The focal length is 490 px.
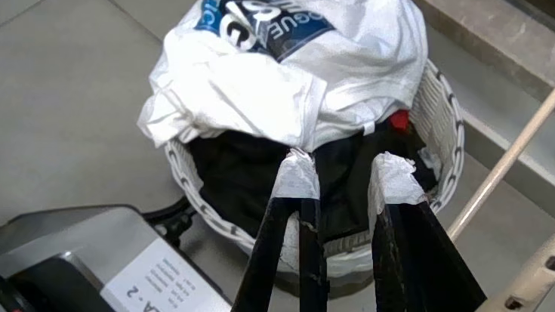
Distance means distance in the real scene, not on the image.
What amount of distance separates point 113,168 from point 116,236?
1.171 ft

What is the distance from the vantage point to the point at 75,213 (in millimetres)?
647

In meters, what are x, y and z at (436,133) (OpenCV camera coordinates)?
(0.218, -0.030, 0.658)

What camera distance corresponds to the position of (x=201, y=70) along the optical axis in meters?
0.564

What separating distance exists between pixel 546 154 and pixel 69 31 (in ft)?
3.281

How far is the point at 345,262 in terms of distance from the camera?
53.0 cm

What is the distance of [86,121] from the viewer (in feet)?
3.306

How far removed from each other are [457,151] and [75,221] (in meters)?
0.485

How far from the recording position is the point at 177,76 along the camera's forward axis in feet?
1.888

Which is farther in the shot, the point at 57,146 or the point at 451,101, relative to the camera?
the point at 57,146

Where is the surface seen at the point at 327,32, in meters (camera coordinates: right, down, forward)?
(0.058, -0.137, 0.556)

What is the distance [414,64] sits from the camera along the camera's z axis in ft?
2.046

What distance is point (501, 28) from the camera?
751 mm

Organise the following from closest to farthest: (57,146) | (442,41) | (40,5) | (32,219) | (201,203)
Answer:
1. (201,203)
2. (32,219)
3. (442,41)
4. (57,146)
5. (40,5)

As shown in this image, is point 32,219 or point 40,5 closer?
point 32,219

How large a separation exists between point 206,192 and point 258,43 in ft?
0.622

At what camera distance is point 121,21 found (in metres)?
1.125

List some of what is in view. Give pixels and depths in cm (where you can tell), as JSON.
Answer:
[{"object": "basket", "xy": [448, 117], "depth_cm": 61.4}, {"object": "hanger wire", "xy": [542, 109]}]
